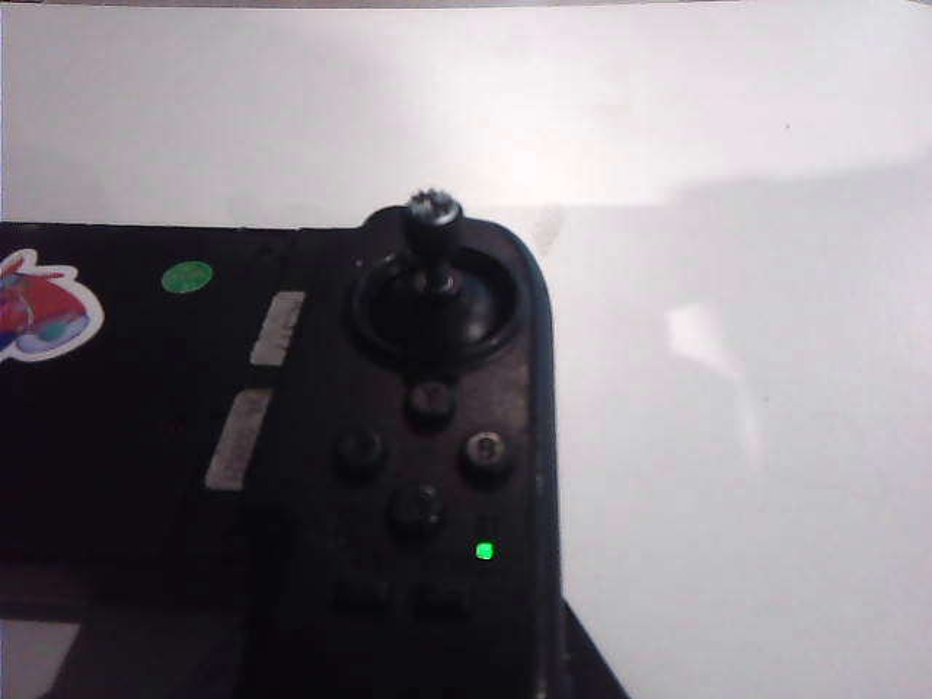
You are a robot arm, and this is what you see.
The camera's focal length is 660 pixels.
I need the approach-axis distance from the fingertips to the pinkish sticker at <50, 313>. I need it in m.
Approx. 0.053 metres.
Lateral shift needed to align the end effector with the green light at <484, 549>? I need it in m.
From here, 0.010 metres right.
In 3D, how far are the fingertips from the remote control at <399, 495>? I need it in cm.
Estimated at 1.8 centimetres.
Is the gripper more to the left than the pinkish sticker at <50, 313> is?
no
